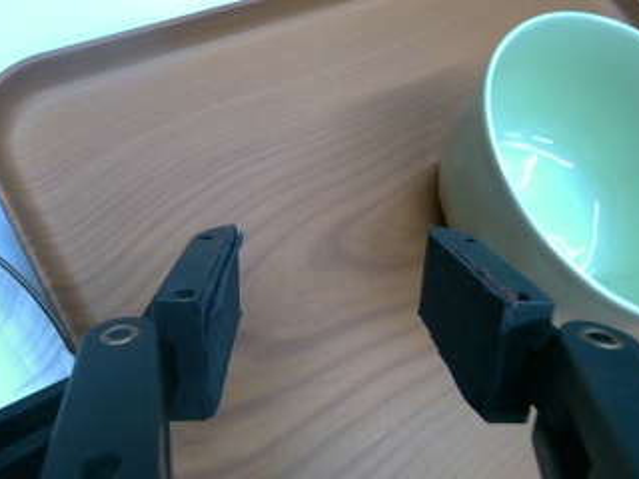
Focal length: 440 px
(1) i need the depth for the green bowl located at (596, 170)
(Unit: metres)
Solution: about 0.213 metres
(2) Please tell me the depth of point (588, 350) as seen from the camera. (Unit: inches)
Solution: about 2.6 inches
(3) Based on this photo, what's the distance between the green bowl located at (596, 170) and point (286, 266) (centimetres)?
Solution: about 15.5 centimetres
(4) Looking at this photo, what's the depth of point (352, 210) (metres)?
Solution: about 0.189 metres
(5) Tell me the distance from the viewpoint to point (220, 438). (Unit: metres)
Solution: about 0.143 metres
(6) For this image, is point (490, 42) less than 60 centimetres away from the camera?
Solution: yes
